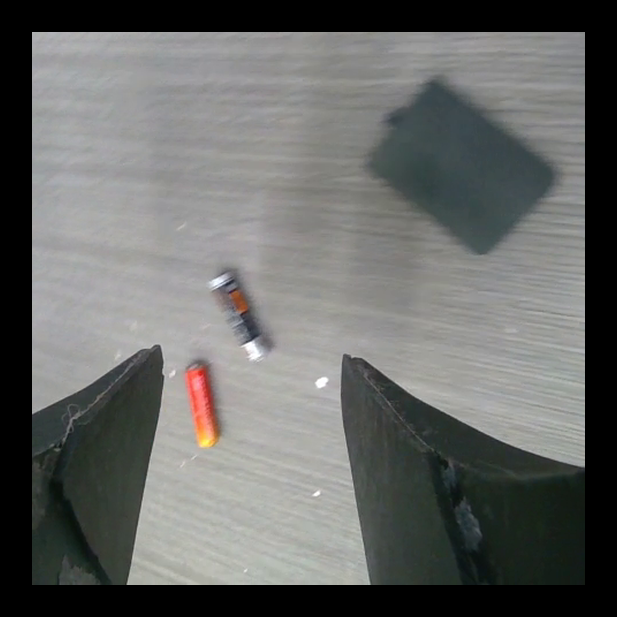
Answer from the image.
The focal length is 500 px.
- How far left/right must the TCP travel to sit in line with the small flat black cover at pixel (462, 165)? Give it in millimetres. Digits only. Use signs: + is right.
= 75
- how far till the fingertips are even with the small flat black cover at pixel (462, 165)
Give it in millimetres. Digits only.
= 70
